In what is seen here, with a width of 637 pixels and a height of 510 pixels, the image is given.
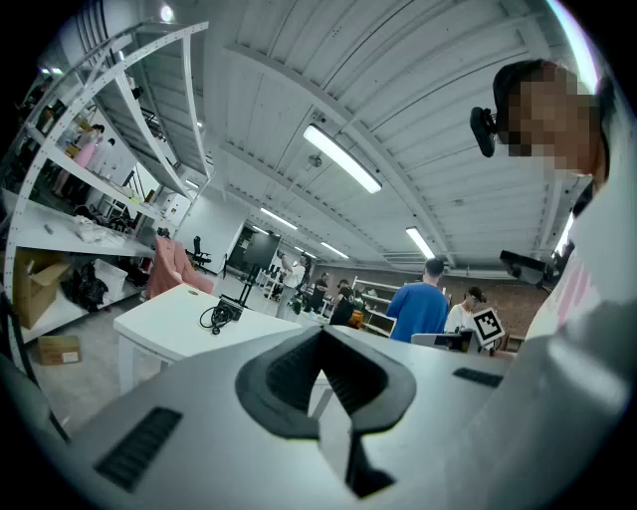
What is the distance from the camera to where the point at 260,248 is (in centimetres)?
290.2

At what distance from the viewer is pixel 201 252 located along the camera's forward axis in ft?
13.997

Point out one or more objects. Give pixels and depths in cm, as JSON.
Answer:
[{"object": "adapter", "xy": [222, 313], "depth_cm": 51.5}]

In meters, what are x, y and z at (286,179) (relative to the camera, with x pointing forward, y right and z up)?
(2.923, -0.725, 1.552)

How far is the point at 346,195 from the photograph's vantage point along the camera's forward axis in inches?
109.91

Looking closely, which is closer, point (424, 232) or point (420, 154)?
point (420, 154)

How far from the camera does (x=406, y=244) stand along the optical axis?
351.6 cm

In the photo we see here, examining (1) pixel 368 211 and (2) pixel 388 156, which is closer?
(2) pixel 388 156

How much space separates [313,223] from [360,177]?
298.9 centimetres

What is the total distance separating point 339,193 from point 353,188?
1.153 ft

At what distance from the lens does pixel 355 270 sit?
5310mm

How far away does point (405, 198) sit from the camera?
2.190 meters

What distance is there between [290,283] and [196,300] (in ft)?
6.450

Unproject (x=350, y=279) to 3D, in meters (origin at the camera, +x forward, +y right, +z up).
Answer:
(5.295, 1.093, -0.943)

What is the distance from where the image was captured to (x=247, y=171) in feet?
10.392

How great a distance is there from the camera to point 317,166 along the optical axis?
184.3 centimetres

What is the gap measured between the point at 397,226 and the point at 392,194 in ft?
3.166

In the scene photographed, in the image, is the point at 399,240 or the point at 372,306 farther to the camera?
the point at 372,306
